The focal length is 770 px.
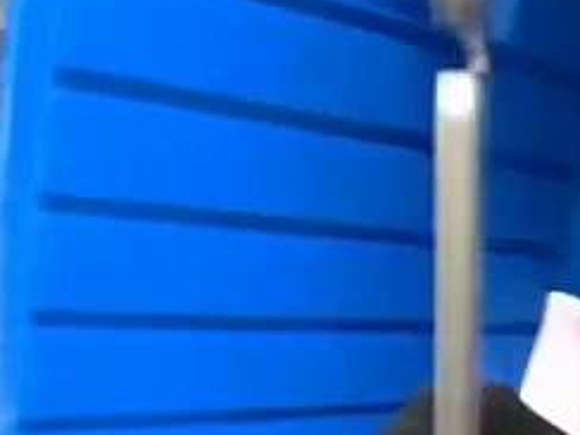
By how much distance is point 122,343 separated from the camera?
17.6 centimetres

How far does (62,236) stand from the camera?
0.168 metres

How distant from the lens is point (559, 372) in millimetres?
244

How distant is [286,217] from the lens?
0.191 m

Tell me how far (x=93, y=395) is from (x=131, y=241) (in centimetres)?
3.5

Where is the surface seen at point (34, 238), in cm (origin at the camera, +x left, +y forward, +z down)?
(5.1, 16.5, 0.5)

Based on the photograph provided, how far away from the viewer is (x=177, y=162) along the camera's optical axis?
17.7 cm

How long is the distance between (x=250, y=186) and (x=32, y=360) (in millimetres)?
61

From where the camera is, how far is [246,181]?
185mm

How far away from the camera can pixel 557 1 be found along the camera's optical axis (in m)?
0.236

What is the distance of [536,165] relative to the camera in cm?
24.4

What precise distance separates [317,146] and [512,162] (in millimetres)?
80

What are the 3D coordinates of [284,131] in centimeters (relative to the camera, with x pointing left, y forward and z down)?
(0.1, 18.7, -2.0)

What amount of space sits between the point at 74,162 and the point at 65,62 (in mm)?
20

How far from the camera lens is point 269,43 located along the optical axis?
0.182m

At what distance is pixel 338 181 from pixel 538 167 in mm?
85

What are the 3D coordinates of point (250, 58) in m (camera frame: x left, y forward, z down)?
(0.008, 0.181, -0.036)

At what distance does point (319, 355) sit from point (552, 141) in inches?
4.28
